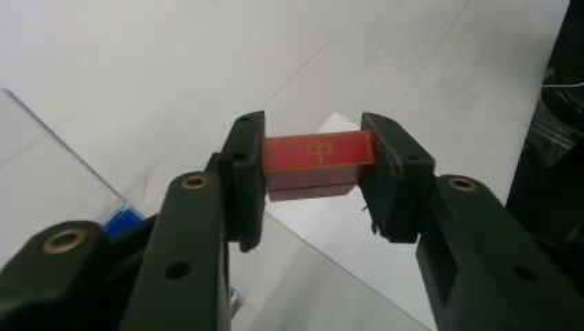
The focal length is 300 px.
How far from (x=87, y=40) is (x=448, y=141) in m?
0.326

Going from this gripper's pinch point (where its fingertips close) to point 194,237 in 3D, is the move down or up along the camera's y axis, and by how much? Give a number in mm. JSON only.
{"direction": "down", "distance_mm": 18}

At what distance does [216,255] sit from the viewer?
0.168 feet

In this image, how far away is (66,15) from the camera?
0.275 metres

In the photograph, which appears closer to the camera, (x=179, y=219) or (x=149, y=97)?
(x=179, y=219)

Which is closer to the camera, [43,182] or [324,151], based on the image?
[324,151]

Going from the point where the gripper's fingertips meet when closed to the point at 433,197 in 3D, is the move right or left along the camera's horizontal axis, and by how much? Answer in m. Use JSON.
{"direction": "right", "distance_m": 0.026}

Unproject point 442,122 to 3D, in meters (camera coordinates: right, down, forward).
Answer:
(0.132, -0.038, 0.262)

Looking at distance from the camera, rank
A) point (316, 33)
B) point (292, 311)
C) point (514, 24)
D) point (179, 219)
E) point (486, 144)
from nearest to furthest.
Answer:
1. point (179, 219)
2. point (292, 311)
3. point (486, 144)
4. point (316, 33)
5. point (514, 24)

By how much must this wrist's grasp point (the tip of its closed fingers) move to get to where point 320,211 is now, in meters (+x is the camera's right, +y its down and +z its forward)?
(0.015, 0.036, 0.099)

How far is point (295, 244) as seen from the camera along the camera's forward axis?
19.4 cm

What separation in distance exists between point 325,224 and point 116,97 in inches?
7.50

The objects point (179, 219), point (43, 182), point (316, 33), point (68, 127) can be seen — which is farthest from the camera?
point (316, 33)

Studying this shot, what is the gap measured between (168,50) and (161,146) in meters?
0.103

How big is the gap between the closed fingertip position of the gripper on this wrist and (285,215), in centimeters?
10.3

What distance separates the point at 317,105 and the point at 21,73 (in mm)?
239

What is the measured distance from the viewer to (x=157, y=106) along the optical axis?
0.236 m

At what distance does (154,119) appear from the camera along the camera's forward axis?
0.754ft

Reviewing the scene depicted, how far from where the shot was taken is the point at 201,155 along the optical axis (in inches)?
8.62

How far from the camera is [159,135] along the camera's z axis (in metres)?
0.223

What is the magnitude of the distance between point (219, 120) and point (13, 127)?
0.475 feet

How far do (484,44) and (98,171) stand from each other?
389 millimetres

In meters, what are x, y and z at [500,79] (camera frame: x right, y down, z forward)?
(0.211, -0.088, 0.301)

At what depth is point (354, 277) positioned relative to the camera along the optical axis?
18.8 cm

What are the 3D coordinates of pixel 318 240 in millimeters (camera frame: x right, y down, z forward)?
(18, 49, 197)

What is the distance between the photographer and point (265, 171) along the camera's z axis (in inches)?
3.02

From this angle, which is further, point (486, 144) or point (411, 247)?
point (486, 144)
